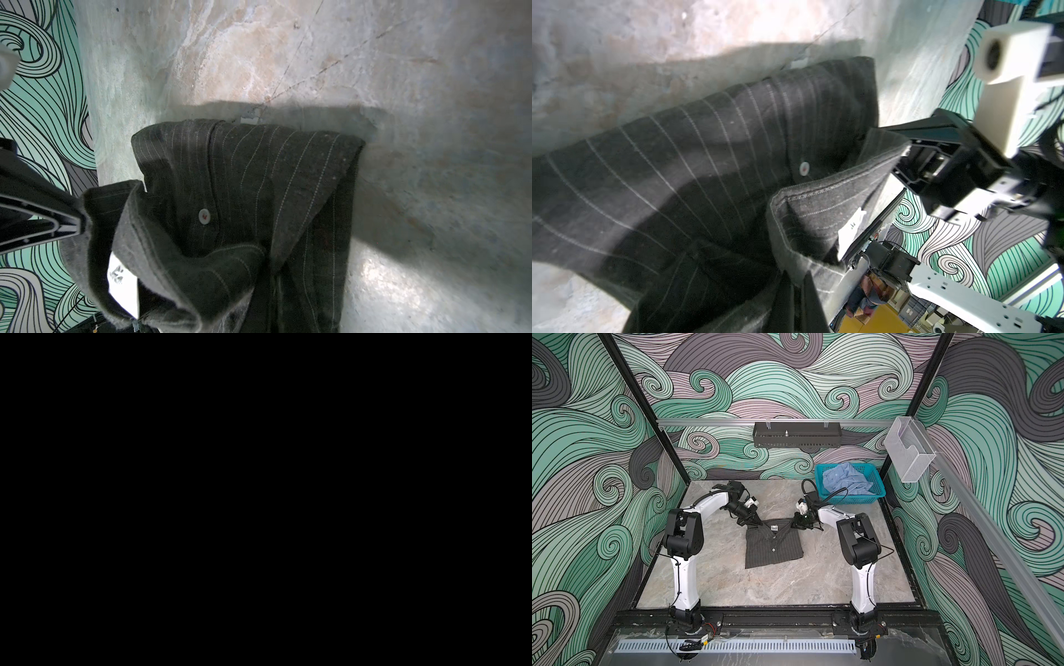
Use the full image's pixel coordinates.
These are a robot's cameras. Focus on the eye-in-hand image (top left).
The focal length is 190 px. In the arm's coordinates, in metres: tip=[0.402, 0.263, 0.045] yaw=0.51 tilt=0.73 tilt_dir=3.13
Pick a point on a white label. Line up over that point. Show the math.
White label: at (119, 276)
Spot straight below the gripper: (270, 270)
Error right in the picture ≈ -0.096 m
Error up in the picture ≈ -0.022 m
Picture right, in the arm's axes = (cos(yaw), sin(yaw)) = (cos(0.51), sin(0.51)) = (0.873, 0.488)
Picture up, in the arm's axes = (-sin(yaw), cos(yaw)) = (-0.488, 0.873)
Move = error right × picture right + error up × picture up = -0.096 × (0.873, 0.488) + (-0.022) × (-0.488, 0.873) = (-0.073, -0.066) m
Target = tip + move = (0.402, 0.263) + (-0.073, -0.066) = (0.329, 0.197) m
Distance to move = √((-0.073)² + (-0.066)²) = 0.098 m
Lined up to begin with (within 0.02 m)? 0.098 ≥ 0.02, so no
